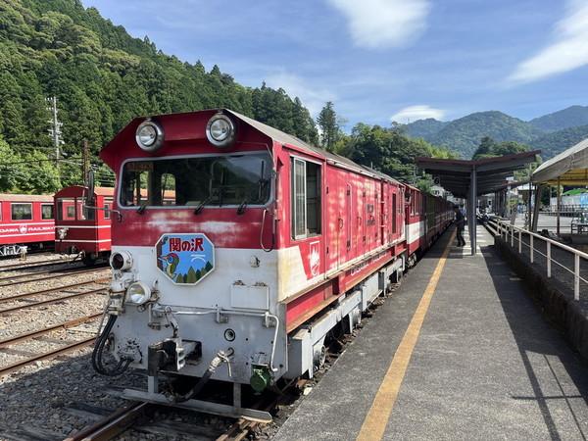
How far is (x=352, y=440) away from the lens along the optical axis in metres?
3.83

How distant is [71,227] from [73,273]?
8.34ft

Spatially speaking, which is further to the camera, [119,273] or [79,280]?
[79,280]

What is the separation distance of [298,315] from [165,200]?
1.95 meters

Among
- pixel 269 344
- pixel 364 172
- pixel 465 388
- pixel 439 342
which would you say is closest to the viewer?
pixel 269 344

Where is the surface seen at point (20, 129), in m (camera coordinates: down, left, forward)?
(-10.87, 32.85, 50.12)

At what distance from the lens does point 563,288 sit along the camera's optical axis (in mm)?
7609

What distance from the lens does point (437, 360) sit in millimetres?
5695

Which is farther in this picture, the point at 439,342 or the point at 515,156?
the point at 515,156

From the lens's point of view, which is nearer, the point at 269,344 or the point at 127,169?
the point at 269,344

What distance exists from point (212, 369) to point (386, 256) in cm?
652

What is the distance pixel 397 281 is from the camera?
1148 cm

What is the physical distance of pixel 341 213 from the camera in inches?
241

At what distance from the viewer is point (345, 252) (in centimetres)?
634

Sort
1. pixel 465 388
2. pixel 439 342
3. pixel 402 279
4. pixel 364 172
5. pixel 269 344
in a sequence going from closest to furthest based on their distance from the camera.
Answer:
pixel 269 344, pixel 465 388, pixel 439 342, pixel 364 172, pixel 402 279

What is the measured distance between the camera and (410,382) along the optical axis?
5012mm

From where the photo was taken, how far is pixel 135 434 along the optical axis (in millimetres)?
4188

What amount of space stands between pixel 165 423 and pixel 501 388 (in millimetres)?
3770

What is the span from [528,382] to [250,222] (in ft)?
12.6

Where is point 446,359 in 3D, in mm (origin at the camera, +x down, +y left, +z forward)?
(1903, -2091, 5734)

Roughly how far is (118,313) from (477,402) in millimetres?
3953

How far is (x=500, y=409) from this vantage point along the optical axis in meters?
4.35

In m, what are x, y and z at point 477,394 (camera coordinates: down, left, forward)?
(1.96, -2.07, 4.70)
